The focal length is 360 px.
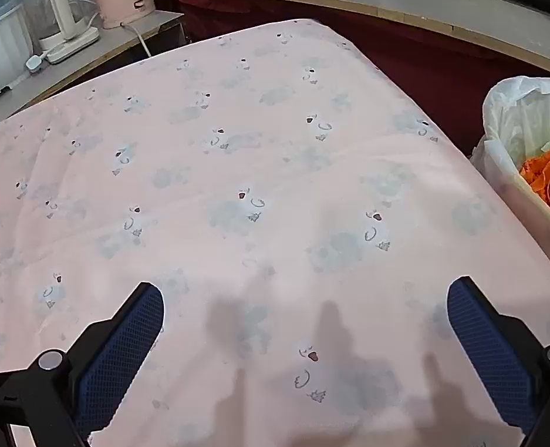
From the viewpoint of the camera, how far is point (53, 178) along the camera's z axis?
33.7 cm

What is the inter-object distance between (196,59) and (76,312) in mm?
364

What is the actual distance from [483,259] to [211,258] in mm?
183

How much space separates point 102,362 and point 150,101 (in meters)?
0.38

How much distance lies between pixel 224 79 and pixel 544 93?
370 millimetres

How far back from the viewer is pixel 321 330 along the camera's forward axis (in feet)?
0.67

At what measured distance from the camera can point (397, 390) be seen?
172 millimetres

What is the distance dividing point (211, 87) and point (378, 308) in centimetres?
31.3

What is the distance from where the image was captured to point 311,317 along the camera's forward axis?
209mm

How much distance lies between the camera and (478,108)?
1.669ft

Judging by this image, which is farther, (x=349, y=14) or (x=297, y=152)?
(x=349, y=14)

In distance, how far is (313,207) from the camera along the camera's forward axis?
10.25 inches

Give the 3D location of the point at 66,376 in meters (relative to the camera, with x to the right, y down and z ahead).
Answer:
(-0.050, 0.038, 0.070)

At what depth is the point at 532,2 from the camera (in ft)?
1.33

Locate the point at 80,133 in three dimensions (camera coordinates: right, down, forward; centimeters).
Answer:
(-24.0, -10.2, 38.6)

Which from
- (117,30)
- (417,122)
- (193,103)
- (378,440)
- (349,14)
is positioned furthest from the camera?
(117,30)

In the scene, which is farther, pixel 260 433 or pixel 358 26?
pixel 358 26

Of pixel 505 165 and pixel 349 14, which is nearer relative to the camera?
pixel 505 165

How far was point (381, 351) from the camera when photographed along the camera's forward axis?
18.8cm

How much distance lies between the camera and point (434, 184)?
25.2cm

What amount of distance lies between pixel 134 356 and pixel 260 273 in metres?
0.14

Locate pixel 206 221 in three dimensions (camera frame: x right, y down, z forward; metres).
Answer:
(-0.052, -0.001, 0.269)

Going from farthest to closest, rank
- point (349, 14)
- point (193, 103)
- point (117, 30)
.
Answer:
point (117, 30), point (349, 14), point (193, 103)
